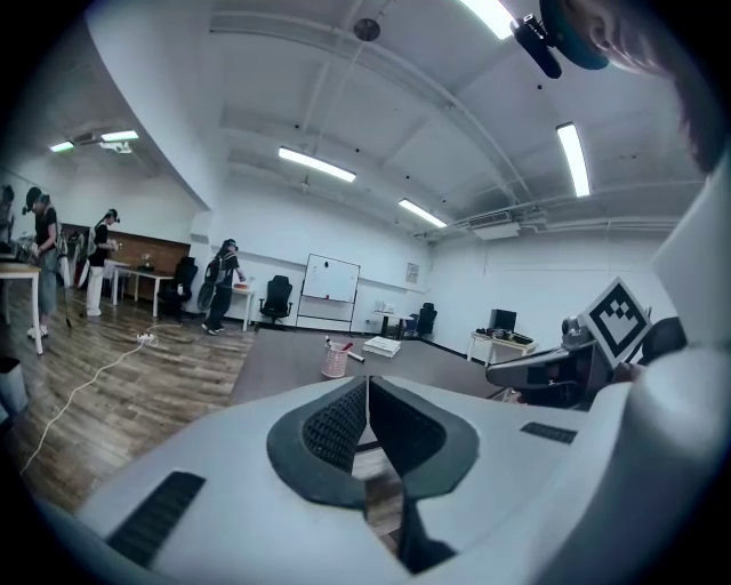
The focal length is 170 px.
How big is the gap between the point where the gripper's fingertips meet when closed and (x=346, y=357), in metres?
0.507

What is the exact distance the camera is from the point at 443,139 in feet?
6.277

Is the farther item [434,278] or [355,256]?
[434,278]

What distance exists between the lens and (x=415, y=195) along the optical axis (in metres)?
3.262

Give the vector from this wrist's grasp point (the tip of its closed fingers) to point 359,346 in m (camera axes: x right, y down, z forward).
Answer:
(-0.049, 0.267, 0.856)

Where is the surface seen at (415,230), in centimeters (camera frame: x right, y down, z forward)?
(129.2, -162.5, 432.5)

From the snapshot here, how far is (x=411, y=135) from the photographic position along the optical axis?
1.913m

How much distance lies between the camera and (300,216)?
3.443m

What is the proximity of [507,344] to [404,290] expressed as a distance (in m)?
3.019

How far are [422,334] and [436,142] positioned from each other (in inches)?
172.85

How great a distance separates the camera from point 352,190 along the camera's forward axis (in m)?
3.451

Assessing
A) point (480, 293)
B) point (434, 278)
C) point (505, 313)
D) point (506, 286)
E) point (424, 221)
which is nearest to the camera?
point (505, 313)

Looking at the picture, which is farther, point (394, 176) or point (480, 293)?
point (480, 293)

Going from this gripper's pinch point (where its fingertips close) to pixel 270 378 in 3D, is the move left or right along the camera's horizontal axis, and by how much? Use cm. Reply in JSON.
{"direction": "left", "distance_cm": 29.4}

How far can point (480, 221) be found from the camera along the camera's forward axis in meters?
3.000

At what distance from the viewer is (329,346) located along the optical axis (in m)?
0.562

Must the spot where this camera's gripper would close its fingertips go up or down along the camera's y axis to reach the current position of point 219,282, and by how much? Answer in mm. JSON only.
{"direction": "up", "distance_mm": 185}

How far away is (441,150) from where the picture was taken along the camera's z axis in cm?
210.8

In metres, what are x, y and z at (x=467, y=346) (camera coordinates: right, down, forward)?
(2.398, 1.313, 3.633)

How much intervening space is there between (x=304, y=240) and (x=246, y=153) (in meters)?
2.163

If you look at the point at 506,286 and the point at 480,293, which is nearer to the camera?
the point at 506,286

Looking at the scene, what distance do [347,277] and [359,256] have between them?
0.631m

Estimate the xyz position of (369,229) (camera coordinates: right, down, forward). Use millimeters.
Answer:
(78, -1573, 4184)

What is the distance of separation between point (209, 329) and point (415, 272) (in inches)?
194.71

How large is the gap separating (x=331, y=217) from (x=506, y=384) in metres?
4.144

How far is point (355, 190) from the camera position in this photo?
347.2 centimetres

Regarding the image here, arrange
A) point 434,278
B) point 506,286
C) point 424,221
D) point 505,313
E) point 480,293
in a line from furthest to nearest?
point 434,278 > point 424,221 > point 480,293 > point 506,286 > point 505,313
